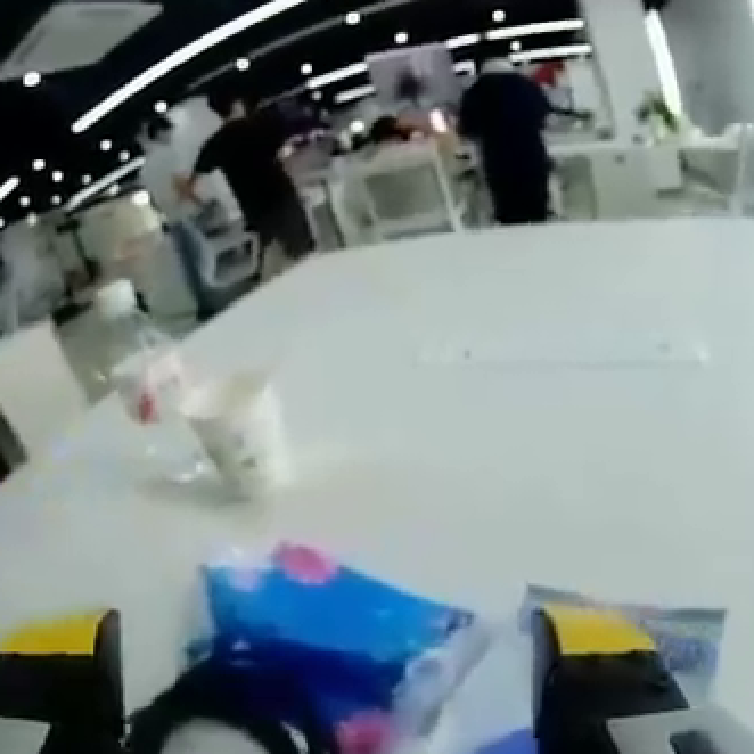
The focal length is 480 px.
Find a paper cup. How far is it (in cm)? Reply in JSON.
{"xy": [233, 413], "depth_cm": 31.8}
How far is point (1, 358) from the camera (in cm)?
167.1
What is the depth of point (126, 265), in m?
5.045
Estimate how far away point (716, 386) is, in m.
0.290
